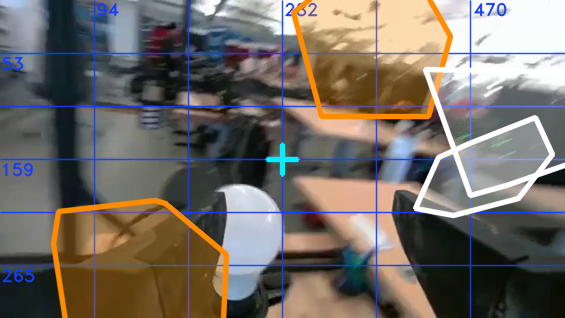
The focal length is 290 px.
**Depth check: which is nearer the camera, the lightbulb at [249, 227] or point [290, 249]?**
The lightbulb at [249, 227].

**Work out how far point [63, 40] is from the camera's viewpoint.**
It's roughly 47.9 centimetres from the lens.

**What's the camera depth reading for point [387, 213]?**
Somewhere near 113.8 centimetres.

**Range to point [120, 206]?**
213.3 centimetres or so.

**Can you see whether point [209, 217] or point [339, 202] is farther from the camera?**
Point [339, 202] lies farther out.

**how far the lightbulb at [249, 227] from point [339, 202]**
Estimated: 101.5 centimetres.

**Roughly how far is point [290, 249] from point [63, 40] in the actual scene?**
It comes to 74.1 centimetres.

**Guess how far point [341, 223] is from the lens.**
Close to 98.5 centimetres.

